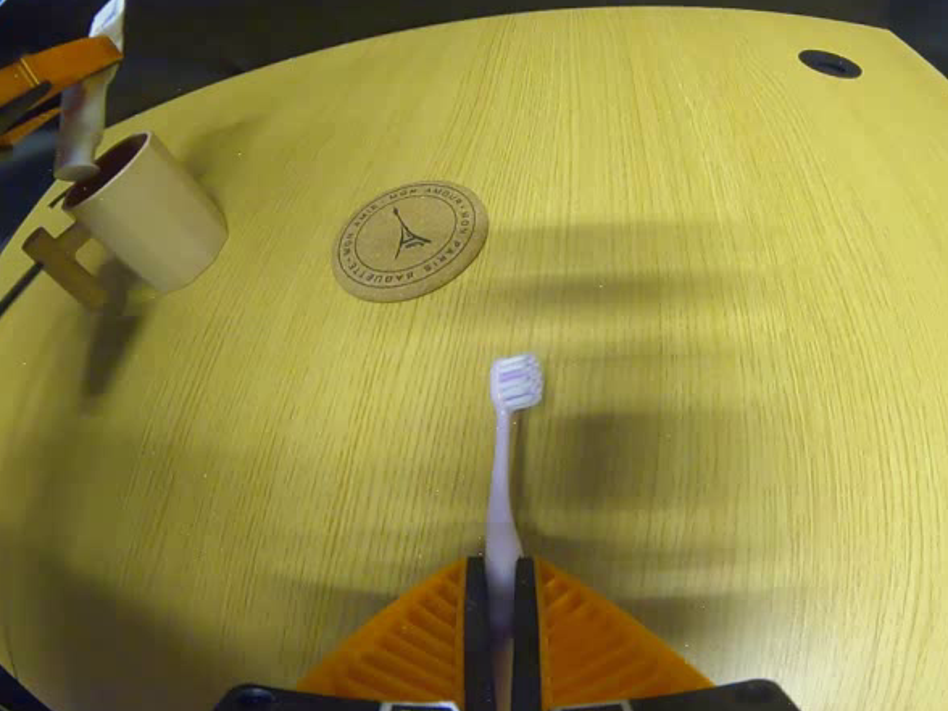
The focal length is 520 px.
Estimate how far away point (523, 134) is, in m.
0.322
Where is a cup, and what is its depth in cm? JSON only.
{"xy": [144, 210], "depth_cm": 25.6}
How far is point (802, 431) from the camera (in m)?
0.180
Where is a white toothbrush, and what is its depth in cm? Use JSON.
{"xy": [516, 371], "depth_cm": 20.9}
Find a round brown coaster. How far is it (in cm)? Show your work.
Pixel: (408, 242)
Endpoints: (334, 266), (485, 215)
Span in pixels = √((485 − 334)² + (266 − 215)²) = 159 px
Real span ≈ 9.2 cm
Distance = focal length × real span ÷ span in pixels = 520 × 9.2 ÷ 159 = 30.1 cm
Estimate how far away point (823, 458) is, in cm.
17.2
